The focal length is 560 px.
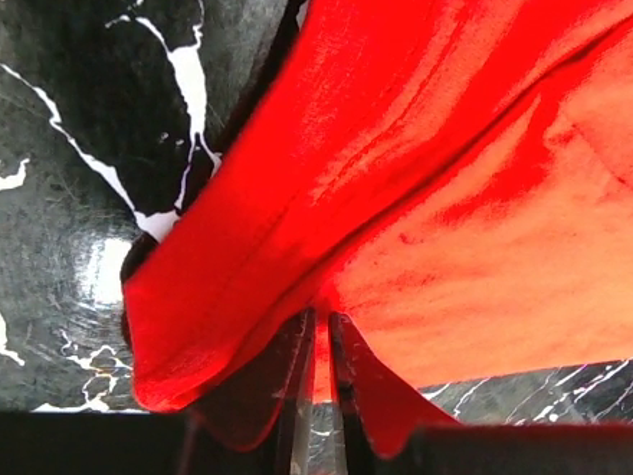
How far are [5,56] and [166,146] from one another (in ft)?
0.09

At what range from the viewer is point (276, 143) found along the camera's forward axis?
109mm

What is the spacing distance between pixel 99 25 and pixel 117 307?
6.4 cm

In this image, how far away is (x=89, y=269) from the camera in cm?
11.5

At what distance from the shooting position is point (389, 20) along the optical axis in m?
0.10

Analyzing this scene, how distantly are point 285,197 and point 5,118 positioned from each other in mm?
53

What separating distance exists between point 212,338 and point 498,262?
0.280 ft

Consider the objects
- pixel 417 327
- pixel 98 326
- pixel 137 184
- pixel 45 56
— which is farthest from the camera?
pixel 417 327

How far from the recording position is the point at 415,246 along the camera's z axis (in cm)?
14.6

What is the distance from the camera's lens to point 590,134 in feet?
0.45

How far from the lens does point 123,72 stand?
0.295 ft

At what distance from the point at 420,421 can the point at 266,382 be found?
2.9cm

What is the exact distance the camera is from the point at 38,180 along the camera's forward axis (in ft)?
0.32

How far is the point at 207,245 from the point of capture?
0.396 feet

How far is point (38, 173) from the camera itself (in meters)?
0.10

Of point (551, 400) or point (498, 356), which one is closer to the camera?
point (498, 356)

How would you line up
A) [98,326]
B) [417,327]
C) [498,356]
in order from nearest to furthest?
[98,326], [417,327], [498,356]

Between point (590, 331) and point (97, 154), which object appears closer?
point (97, 154)

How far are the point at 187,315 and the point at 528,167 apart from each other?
90 millimetres

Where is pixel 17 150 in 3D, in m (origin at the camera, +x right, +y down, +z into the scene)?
(-0.049, -0.014, 0.092)

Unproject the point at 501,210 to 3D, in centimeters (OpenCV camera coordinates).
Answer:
(4.9, -0.7, 14.7)

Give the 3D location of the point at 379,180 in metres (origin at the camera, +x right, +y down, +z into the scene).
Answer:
(0.014, -0.013, 0.126)

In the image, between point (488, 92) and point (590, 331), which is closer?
point (488, 92)
